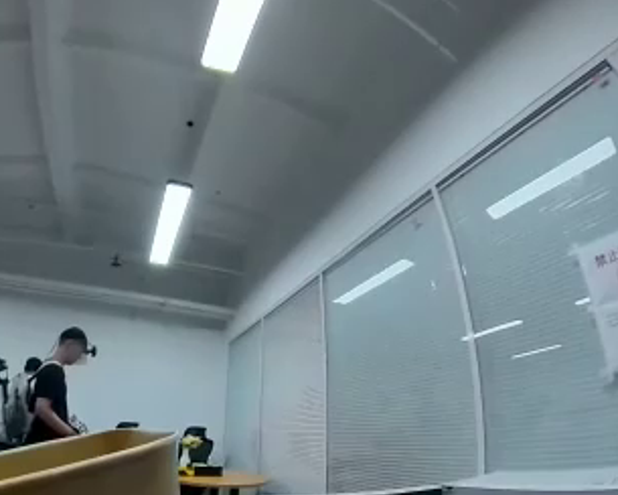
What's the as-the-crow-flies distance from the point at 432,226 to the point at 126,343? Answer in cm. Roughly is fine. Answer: 335 cm or so.
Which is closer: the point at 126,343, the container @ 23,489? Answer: That would be the container @ 23,489.
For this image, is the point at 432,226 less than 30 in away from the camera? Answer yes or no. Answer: no
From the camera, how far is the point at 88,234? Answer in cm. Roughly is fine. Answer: The camera is 342 cm from the point at 88,234.
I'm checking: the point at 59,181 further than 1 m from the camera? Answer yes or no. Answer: yes
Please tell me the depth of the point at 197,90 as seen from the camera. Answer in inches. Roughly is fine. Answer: Close to 96 in.
